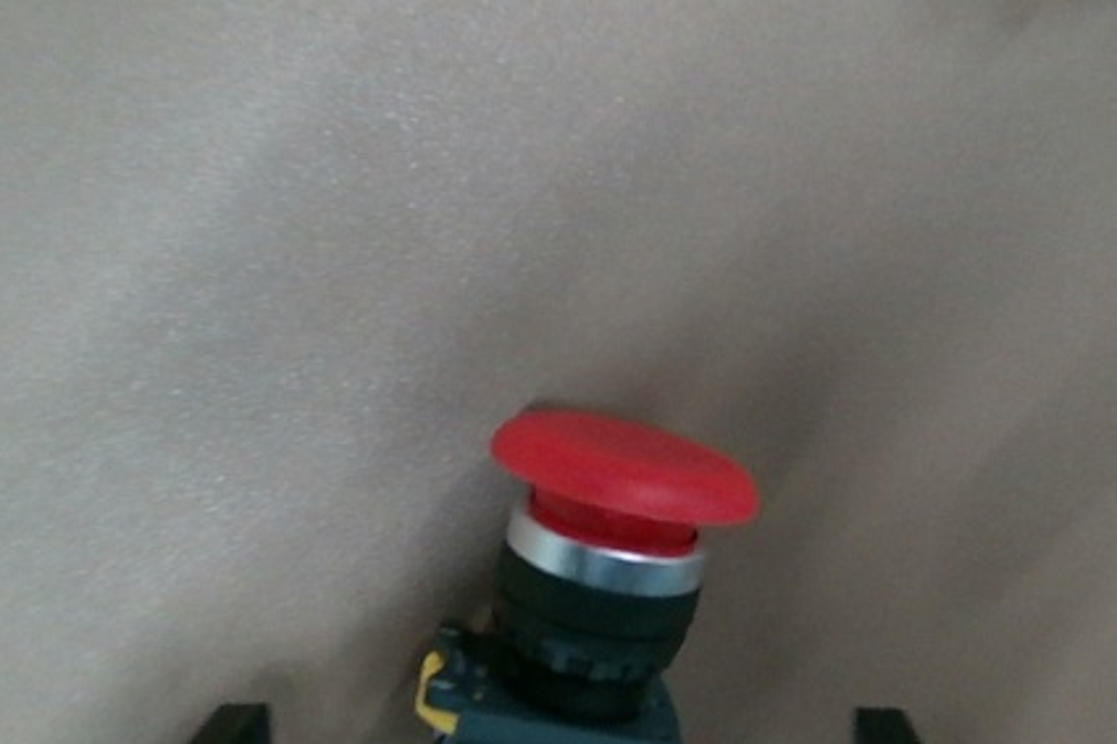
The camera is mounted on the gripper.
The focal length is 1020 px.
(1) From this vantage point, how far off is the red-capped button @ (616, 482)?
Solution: Roughly 13.2cm.
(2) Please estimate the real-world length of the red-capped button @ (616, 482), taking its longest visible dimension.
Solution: Roughly 3.5cm.
